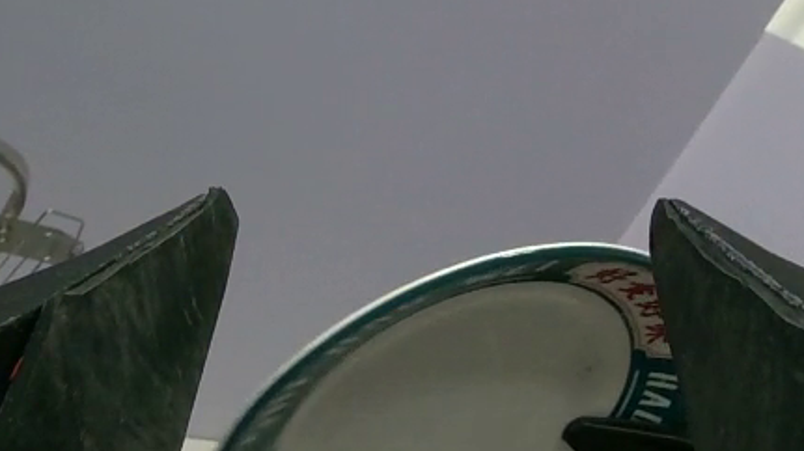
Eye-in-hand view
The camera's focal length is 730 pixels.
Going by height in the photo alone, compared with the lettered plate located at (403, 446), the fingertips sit higher.
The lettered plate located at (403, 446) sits 0.277 meters from the camera.
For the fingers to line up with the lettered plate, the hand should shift 0.019 meters to the left.
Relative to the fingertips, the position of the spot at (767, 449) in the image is lower.
